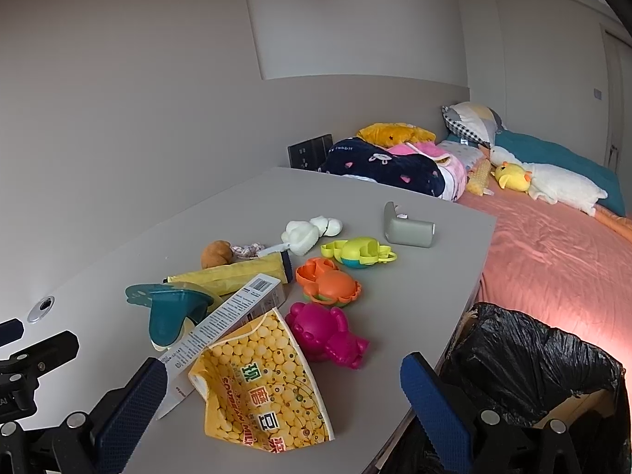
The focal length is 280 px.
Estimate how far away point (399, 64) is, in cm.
85.2
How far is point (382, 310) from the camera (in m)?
0.244
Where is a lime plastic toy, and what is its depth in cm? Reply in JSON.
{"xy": [356, 253], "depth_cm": 26.7}
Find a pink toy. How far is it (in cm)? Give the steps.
Location: (321, 333)
Endpoints: (290, 327), (368, 343)
Size in pixels = sqrt((368 - 290)^2 + (343 - 327)^2) = 80 px
True size ≈ 5.7 cm
Distance = focal length * true size / size in pixels = 280 * 5.7 / 80 = 19.9 cm
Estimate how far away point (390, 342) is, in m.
0.217
